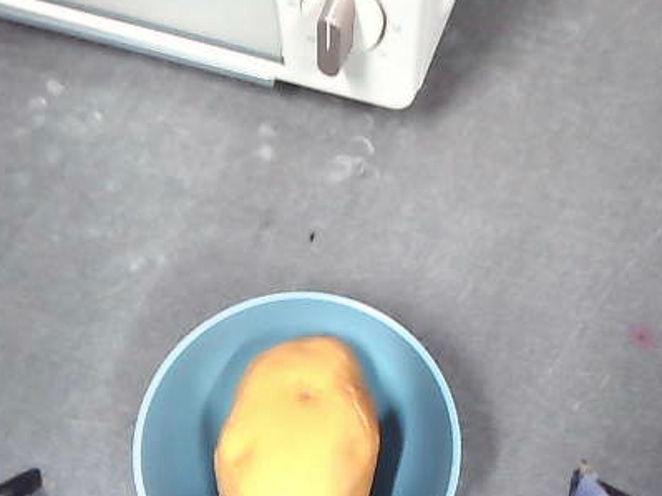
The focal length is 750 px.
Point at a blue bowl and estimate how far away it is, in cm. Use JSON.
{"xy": [171, 448], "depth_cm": 27.8}
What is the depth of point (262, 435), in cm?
26.8
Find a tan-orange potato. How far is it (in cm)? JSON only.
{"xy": [299, 455], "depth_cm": 26.4}
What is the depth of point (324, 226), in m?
0.356
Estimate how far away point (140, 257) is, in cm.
35.6
